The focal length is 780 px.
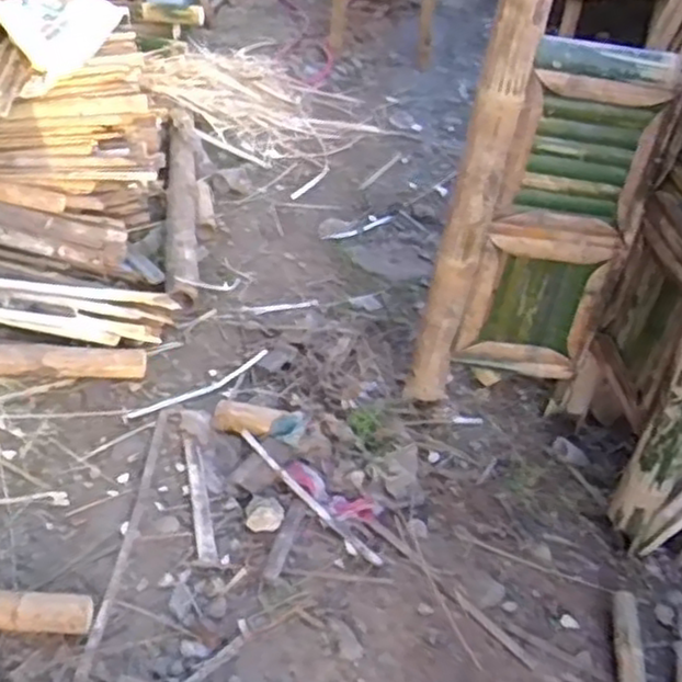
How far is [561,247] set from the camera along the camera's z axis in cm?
190.6

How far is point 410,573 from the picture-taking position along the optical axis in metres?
1.800

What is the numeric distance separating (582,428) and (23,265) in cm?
183.4

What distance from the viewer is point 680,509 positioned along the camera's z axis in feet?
6.355

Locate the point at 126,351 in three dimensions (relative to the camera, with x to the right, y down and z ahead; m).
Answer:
(-0.629, 0.025, 2.270)

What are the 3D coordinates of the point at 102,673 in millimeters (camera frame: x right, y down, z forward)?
(-469, 647, 1557)

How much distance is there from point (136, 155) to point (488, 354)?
1.440m

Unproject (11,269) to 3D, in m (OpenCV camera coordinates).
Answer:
(-1.109, -0.247, 2.582)

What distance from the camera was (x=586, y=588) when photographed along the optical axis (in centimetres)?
183.1

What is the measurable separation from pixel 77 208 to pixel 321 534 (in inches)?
53.90

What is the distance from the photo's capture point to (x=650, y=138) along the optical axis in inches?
67.98

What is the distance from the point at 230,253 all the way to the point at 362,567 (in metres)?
1.464

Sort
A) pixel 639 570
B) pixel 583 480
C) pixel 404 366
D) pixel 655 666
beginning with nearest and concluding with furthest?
pixel 655 666, pixel 639 570, pixel 583 480, pixel 404 366

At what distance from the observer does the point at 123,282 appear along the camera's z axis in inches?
100.75

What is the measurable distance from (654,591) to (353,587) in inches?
26.83

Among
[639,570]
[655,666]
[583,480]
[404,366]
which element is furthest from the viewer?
[404,366]

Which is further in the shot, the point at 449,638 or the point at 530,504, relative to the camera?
the point at 530,504

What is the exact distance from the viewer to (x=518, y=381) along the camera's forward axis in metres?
2.465

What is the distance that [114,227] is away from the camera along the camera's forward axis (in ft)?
8.489

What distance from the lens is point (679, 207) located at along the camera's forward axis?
5.556ft

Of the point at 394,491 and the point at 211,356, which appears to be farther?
the point at 211,356

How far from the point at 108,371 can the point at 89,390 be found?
77 millimetres

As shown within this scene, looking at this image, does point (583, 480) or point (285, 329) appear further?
point (285, 329)
